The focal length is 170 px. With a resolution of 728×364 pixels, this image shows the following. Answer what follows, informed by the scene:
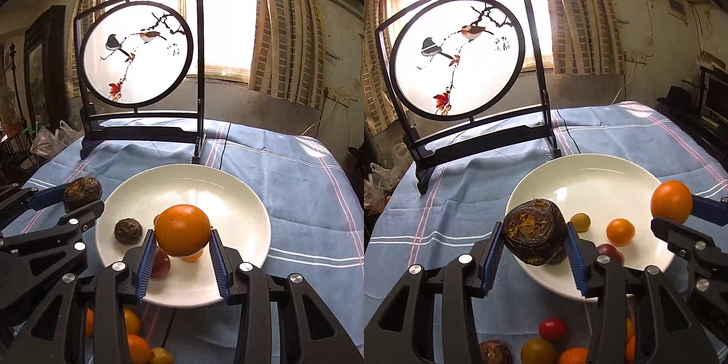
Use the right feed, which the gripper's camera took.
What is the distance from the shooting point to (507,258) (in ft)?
0.701

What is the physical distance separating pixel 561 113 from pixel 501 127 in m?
0.209

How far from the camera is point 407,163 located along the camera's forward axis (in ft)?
2.737

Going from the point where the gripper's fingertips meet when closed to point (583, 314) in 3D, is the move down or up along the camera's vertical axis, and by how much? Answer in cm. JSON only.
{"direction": "down", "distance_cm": 11.4}

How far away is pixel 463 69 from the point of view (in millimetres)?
269

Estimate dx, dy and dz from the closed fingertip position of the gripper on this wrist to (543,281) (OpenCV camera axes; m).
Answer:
(0.008, 0.067, 0.028)

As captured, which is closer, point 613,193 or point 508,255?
point 508,255

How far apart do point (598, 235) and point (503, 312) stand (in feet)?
0.529

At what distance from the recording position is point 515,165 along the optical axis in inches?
15.00

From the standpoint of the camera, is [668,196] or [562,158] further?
[562,158]

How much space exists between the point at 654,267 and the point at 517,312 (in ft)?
0.551

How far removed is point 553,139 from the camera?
0.366m

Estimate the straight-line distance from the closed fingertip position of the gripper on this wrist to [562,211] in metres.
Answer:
0.138

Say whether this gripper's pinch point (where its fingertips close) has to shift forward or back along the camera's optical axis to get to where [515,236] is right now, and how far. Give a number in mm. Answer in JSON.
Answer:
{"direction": "back", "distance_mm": 28}

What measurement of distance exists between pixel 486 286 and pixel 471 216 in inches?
9.40

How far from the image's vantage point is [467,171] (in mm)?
366

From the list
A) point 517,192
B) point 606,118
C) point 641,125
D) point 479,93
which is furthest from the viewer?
point 606,118

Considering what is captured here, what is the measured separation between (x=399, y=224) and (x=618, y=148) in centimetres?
53.5

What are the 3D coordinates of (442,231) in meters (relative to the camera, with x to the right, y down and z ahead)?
(-0.172, 0.084, 0.243)

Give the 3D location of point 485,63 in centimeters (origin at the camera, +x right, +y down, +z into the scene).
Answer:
(-12.0, -24.6, 27.8)

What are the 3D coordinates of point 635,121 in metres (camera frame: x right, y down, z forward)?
(0.298, -0.199, 0.492)

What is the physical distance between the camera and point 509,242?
0.102 meters

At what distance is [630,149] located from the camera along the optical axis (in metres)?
0.379

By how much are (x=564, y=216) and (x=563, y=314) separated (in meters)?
0.144

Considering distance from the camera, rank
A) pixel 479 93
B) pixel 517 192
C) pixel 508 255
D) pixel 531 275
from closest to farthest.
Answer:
pixel 531 275 → pixel 508 255 → pixel 517 192 → pixel 479 93

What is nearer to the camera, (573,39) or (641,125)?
(641,125)

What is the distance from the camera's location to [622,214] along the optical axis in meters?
0.245
